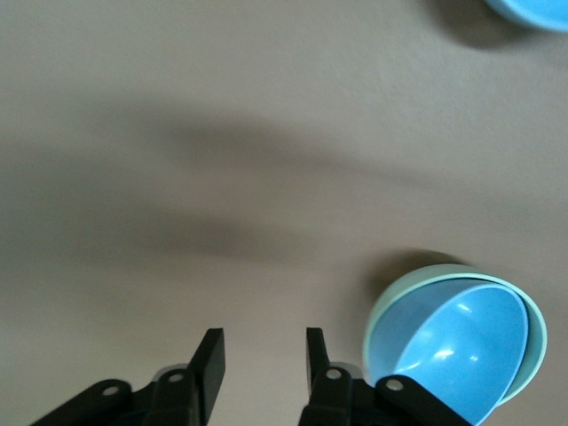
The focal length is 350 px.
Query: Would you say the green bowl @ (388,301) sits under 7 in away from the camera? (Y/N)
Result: N
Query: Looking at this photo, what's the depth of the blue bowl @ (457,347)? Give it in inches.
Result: It's roughly 11.4 in from the lens.
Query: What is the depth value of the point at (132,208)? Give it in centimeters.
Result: Roughly 29.7 cm from the viewpoint.
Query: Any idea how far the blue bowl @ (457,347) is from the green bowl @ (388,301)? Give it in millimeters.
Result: ~95 mm
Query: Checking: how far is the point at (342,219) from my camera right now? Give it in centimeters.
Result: Around 28.9 cm.
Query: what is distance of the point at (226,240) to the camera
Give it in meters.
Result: It's 0.302 m away.
